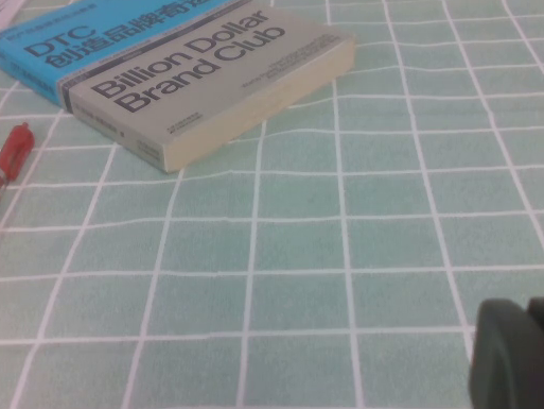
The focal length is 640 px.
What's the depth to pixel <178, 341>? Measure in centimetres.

The camera is 28.1 cm from pixel <178, 341>.

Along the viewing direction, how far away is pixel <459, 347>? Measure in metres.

The camera is 0.268 m from pixel <459, 347>.

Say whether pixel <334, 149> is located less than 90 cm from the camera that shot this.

yes

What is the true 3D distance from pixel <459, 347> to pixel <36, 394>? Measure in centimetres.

About 17.7 cm.

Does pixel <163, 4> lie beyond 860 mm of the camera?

no

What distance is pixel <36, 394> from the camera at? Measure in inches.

I'd say 10.4 in.

